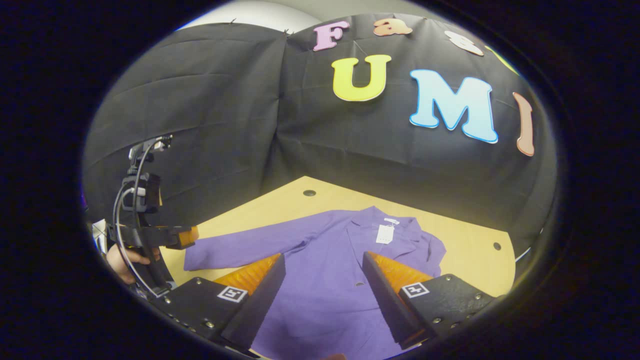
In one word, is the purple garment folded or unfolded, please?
Unfolded
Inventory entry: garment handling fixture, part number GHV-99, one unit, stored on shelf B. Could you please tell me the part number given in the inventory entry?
GHV-99
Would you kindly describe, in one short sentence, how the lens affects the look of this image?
The image has a wide fisheye look, with a rounded view and dark corners.
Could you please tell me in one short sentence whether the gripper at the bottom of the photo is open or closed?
The gripper is open, with a clear gap between its two fingers.
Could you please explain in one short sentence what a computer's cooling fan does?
It moves air through the computer to carry heat away from its components.
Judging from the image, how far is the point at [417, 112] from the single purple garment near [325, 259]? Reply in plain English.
The actual distance between the point at [417, 112] and the single purple garment near [325, 259] is close to 61.7 centimetres.
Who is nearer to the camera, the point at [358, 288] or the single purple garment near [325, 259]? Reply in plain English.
Between the point at [358, 288] and the single purple garment near [325, 259], the one that comes first in depth is the point at [358, 288].
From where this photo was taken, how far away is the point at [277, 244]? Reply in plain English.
Looking through the camera, the point at [277, 244] is about 34.8 centimetres away.
